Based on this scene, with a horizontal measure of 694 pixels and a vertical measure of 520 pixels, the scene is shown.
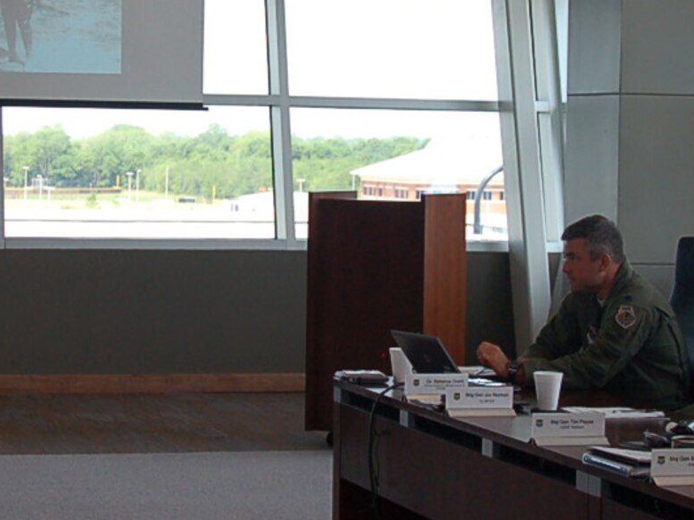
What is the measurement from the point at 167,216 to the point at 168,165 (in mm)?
340

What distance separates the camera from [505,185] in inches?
473

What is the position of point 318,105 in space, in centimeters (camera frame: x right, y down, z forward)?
(-19, -103, 1184)

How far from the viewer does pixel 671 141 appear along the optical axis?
10473 millimetres

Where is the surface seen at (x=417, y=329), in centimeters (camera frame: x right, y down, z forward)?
(37, 37, 928)

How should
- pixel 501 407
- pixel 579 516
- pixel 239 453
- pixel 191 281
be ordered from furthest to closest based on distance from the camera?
pixel 191 281
pixel 239 453
pixel 501 407
pixel 579 516

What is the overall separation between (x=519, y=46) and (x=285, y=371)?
2668 mm

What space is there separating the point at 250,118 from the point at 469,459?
675 cm

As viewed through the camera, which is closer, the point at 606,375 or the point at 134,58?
the point at 606,375

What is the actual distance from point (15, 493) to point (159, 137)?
4236mm

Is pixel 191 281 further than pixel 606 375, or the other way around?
pixel 191 281

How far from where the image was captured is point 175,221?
11771 millimetres

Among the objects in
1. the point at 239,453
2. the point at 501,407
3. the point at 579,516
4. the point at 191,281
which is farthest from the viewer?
the point at 191,281

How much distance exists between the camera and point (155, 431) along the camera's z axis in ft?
32.2

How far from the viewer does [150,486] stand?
26.6 ft

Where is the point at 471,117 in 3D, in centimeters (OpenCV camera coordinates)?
(87, -99, 1222)

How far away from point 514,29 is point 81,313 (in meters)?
3.41

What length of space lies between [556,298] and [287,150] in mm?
2035

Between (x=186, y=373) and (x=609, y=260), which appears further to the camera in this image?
(x=186, y=373)

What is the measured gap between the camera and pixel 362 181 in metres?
12.1

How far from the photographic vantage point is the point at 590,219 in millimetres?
6373

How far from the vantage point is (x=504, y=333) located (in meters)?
12.0

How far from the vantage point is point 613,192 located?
34.1ft
